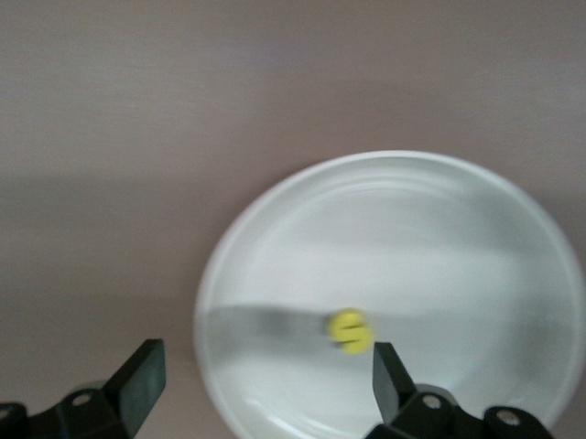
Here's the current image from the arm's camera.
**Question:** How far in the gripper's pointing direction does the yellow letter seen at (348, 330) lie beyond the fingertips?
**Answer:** 3.5 cm.

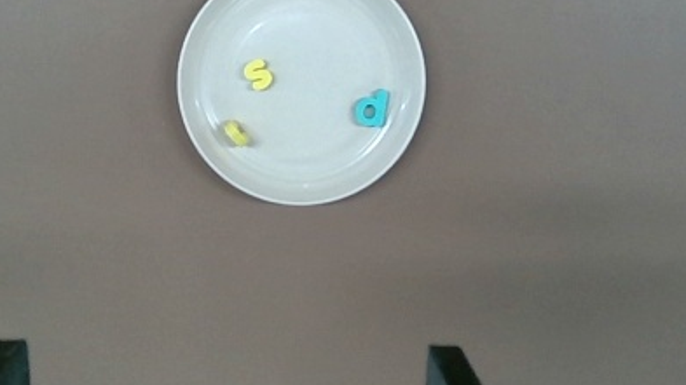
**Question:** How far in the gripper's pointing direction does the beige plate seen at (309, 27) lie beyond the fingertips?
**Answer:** 40.2 cm.

